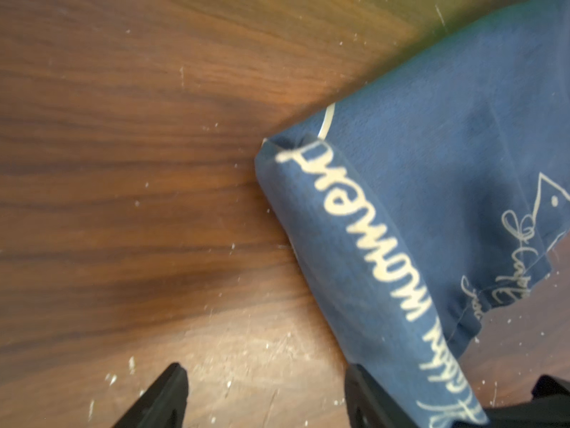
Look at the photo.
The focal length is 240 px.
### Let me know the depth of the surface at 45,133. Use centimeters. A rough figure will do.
Maybe 10cm.

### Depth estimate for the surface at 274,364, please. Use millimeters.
152mm from the camera.

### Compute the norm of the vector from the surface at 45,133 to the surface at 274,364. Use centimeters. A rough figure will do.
They're about 17cm apart.

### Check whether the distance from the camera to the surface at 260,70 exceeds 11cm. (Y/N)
Y

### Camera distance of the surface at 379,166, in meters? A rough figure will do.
Looks like 0.17m.

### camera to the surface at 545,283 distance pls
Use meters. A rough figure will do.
It's about 0.31m away.

